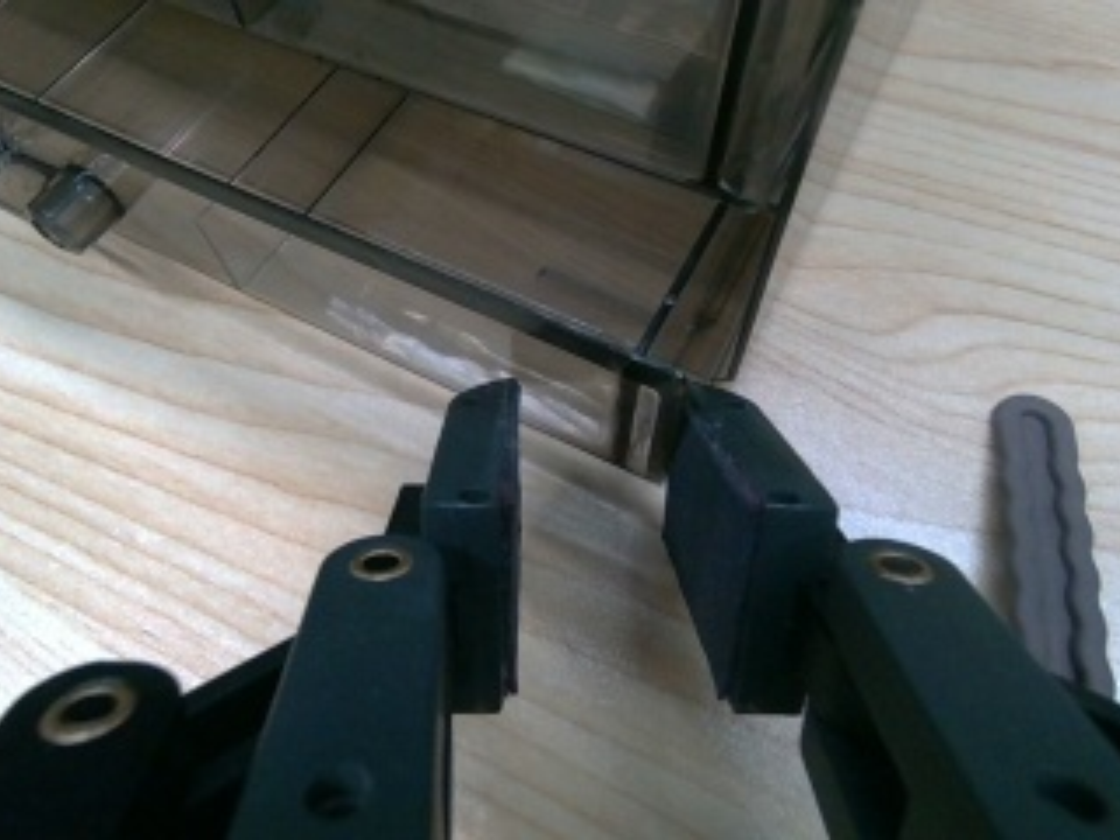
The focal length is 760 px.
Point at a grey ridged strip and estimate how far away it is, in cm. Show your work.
Location: (1058, 586)
Endpoints: (1013, 553), (1089, 541)
Size in pixels = sqrt((1089 - 1013)^2 + (553 - 541)^2) = 77 px
Real size: about 1.0 cm
Depth = focal length * real size / size in pixels = 760 * 1.0 / 77 = 9.9 cm
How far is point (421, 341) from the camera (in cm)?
10.9
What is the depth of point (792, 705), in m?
0.08
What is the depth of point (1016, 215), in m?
0.13
